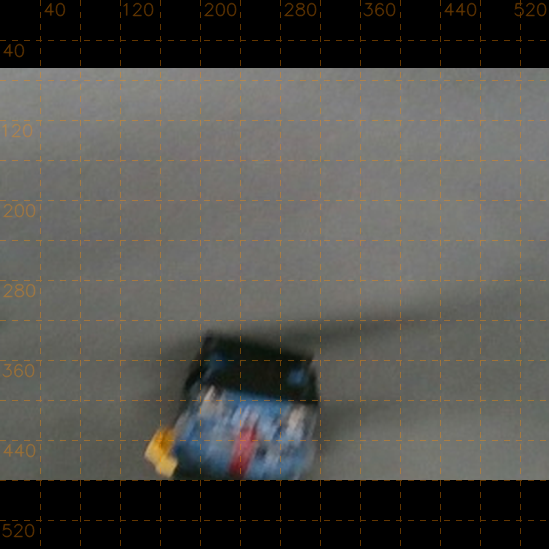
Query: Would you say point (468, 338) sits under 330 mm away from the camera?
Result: yes
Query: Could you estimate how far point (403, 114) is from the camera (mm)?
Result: 175 mm
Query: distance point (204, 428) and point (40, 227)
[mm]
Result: 69 mm
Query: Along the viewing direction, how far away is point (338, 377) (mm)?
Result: 208 mm
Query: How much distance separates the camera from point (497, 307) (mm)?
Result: 198 mm
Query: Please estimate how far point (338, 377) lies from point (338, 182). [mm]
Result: 60 mm
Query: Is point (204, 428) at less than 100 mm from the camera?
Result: no
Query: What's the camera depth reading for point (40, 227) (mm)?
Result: 185 mm
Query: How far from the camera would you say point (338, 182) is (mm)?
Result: 182 mm
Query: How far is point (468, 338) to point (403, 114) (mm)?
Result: 68 mm
